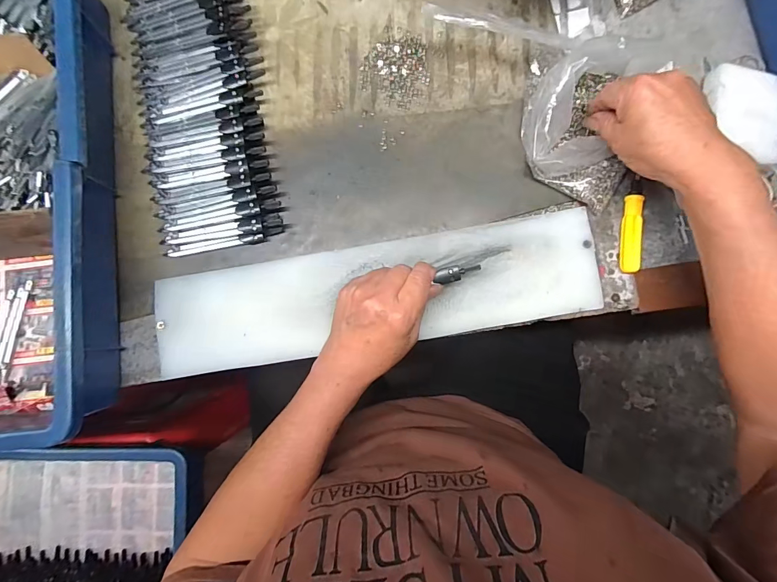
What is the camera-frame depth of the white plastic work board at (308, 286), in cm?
36.4
